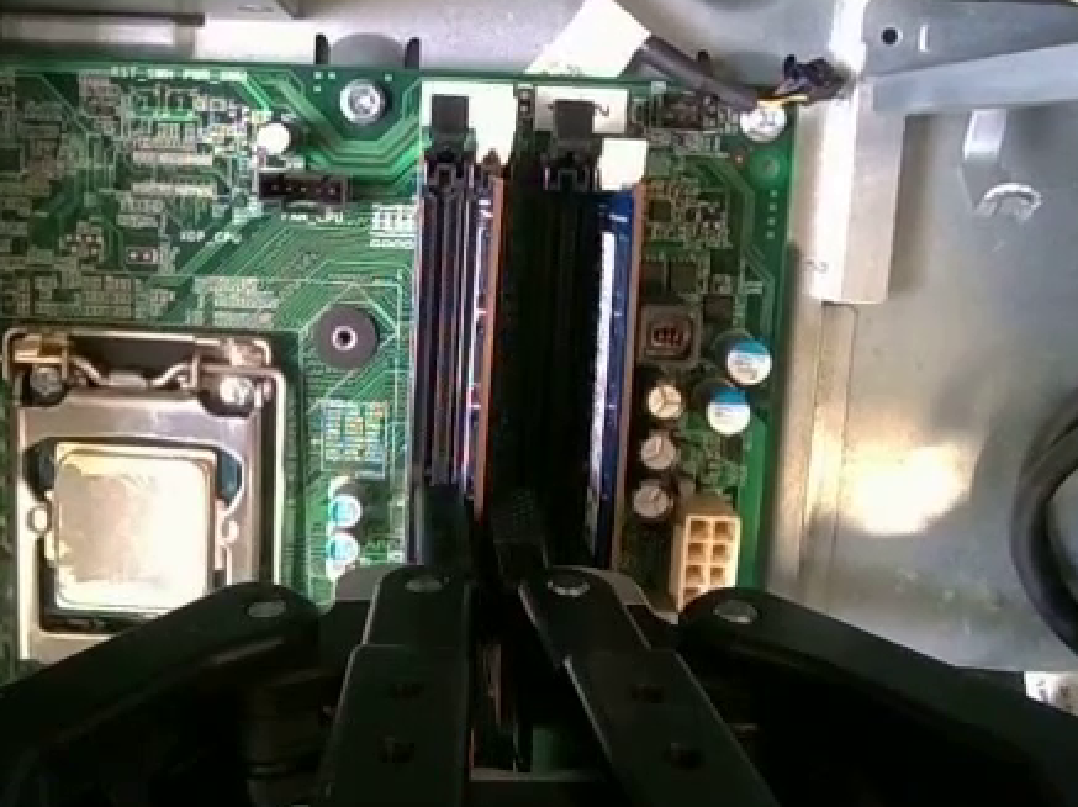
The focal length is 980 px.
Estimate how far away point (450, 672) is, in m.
0.095
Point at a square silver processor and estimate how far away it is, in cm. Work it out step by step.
Position in the image: (134, 519)
Edges: (127, 612), (136, 447)
Size in pixels = sqrt((136 - 127)**2 + (612 - 447)**2) = 165 px
Actual size ~ 3.2 cm
Distance from the camera = focal length * actual size / size in pixels = 980 * 3.2 / 165 = 19.0 cm
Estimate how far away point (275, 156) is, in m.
0.177
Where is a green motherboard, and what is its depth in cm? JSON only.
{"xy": [8, 354], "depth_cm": 17.9}
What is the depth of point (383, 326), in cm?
18.1
